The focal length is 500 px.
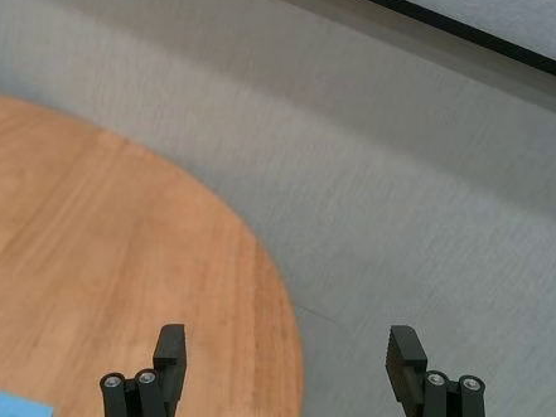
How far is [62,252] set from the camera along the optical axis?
1.237ft

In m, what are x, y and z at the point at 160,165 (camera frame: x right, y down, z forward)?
(-0.134, -0.049, 0.561)

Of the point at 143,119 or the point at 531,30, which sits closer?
the point at 531,30

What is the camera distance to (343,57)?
19.69 inches

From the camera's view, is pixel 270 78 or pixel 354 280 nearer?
pixel 270 78

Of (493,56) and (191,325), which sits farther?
(493,56)

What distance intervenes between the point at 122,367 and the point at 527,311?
0.45 metres

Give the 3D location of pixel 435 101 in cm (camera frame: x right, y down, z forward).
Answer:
(15.5, -10.6, 49.7)

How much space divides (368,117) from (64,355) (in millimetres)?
364

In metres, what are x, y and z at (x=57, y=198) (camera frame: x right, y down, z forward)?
(-0.197, -0.009, 0.435)

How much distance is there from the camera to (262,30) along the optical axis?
50.7cm

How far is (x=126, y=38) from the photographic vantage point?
1.775 ft

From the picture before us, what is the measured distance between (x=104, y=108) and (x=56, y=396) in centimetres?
39.0

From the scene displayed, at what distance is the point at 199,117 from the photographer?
0.56 metres

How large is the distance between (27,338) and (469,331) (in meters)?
0.48

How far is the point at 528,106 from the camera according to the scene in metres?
0.48

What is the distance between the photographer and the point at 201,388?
0.32m

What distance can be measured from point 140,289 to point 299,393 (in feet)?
0.46

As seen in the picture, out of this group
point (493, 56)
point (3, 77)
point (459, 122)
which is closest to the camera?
point (493, 56)

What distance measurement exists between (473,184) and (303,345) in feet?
0.96

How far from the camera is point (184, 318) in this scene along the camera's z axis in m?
0.36

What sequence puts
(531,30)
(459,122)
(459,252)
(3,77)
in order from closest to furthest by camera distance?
1. (531,30)
2. (459,122)
3. (459,252)
4. (3,77)

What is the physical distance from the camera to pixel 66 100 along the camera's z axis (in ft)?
1.93
